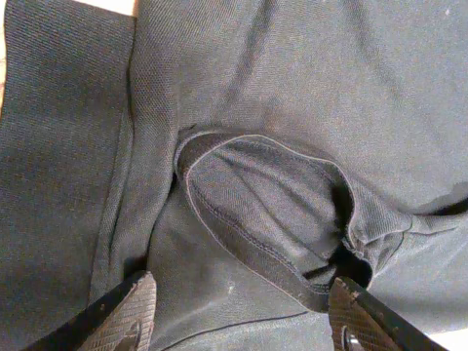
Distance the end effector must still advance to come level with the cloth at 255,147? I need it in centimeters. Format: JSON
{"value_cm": 9.5}
